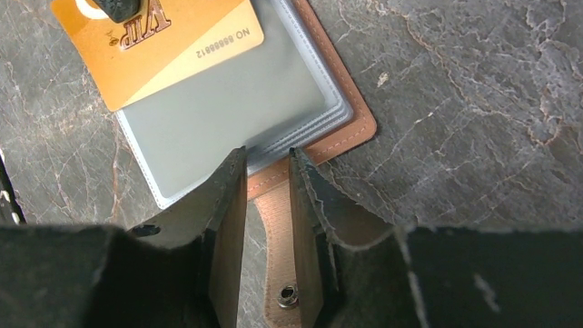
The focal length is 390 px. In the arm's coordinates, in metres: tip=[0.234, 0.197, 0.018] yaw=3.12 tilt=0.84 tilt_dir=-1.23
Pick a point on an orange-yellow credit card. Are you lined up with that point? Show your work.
Orange-yellow credit card: pixel (194, 27)
Going straight down, the gripper lands at: (267, 155)
Gap right in the picture ~ -0.029 m
Gap up in the picture ~ 0.048 m
Picture right, in the arm's axes = (cos(yaw), sin(yaw)) = (cos(3.12), sin(3.12)) = (-1.000, 0.022)
Picture up, in the arm's axes = (-sin(yaw), cos(yaw)) = (-0.022, -1.000)
Move = gap right * picture right + gap up * picture up = -0.029 * (-1.000, 0.022) + 0.048 * (-0.022, -1.000) = (0.028, -0.049) m
Goal = tip + move = (0.234, 0.197) + (0.028, -0.049) = (0.262, 0.148) m
Distance to move = sqrt(0.028**2 + (-0.049)**2) = 0.056 m
Lined up (within 0.02 m)? 0.056 >= 0.02, so no
